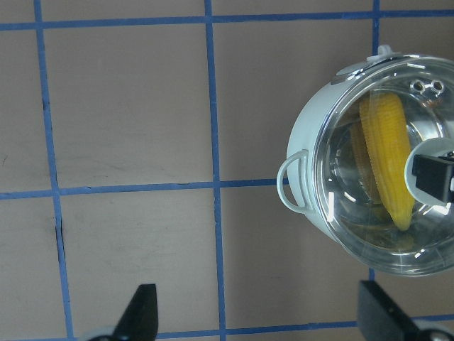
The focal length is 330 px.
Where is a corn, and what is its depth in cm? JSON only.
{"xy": [384, 123], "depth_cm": 39.6}
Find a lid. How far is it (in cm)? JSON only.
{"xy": [384, 163], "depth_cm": 40.9}
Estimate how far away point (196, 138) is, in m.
0.486
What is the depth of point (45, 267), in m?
0.500
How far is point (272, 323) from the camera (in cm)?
52.2
